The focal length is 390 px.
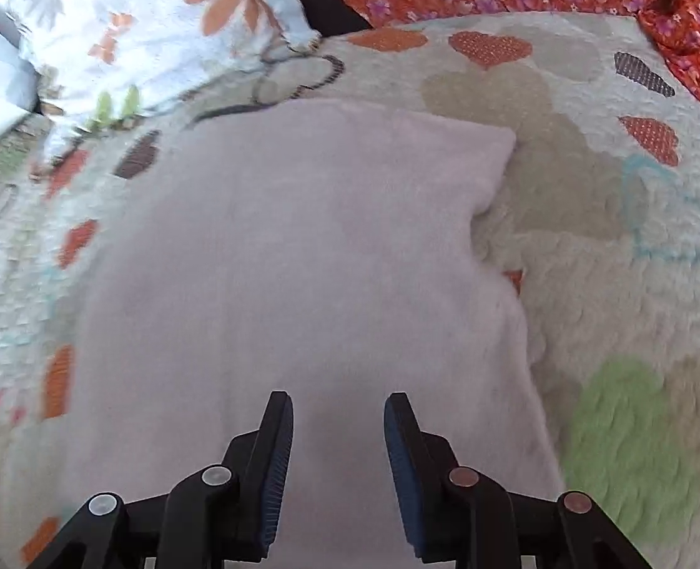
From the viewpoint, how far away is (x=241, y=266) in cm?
18.6

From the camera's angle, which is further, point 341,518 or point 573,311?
point 573,311

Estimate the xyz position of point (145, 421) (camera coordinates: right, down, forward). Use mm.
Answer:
(-95, 63, 153)

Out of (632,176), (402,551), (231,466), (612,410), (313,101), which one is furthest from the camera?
(313,101)

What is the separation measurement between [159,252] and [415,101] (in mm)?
229

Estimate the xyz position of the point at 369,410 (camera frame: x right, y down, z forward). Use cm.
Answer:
(0.8, 4.9, 14.5)

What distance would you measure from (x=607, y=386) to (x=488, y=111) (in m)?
0.219

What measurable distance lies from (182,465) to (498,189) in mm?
236

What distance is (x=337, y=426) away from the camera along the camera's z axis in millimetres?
144

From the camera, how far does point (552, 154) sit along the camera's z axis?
0.236 metres

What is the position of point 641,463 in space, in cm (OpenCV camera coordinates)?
(13.7, 8.0, 12.5)

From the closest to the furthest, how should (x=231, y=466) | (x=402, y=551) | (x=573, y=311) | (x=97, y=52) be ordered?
(x=231, y=466) → (x=402, y=551) → (x=573, y=311) → (x=97, y=52)

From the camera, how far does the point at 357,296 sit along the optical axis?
6.57 inches

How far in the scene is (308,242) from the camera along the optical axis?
0.185 metres

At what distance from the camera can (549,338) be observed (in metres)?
0.172

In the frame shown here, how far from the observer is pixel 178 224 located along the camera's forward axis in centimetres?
20.7

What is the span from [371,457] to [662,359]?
0.526ft

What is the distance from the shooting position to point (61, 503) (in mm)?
168

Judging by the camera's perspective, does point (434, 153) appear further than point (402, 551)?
Yes

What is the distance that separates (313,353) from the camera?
159mm

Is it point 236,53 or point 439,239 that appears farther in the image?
point 236,53

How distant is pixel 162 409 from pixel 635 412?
0.226 m

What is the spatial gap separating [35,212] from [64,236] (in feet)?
0.407
